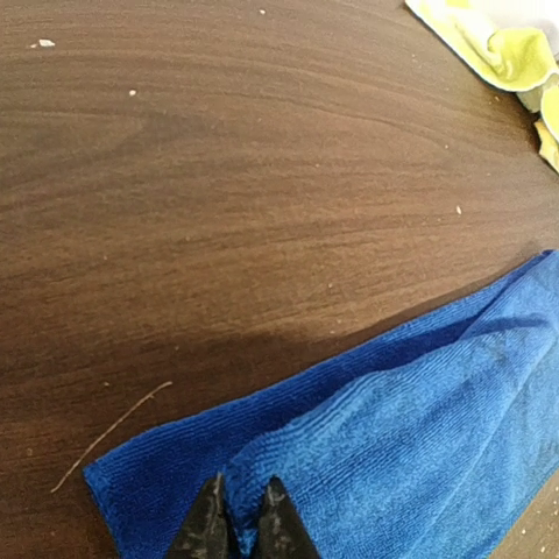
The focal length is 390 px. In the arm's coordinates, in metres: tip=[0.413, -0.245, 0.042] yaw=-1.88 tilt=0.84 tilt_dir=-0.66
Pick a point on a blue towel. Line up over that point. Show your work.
Blue towel: at (410, 445)
Spot straight below the gripper: (242, 494)
Offset right in the image ≈ 0.076 m
Offset up in the image ≈ 0.008 m
Image right, in the arm's axes = (cos(yaw), sin(yaw)) = (cos(-1.88), sin(-1.88)) = (-0.304, -0.953)
Image up, in the arm's axes = (-sin(yaw), cos(yaw)) = (0.953, -0.304)
Move = offset right × image right + offset up × image up = 0.076 × (-0.304, -0.953) + 0.008 × (0.953, -0.304) = (-0.015, -0.075) m
New position = tip + move = (0.413, -0.245) + (-0.015, -0.075) = (0.398, -0.320) m
Distance to move = √((-0.015)² + (-0.075)²) = 0.076 m
Lined up to begin with (within 0.02 m)? 0.076 ≥ 0.02, so no
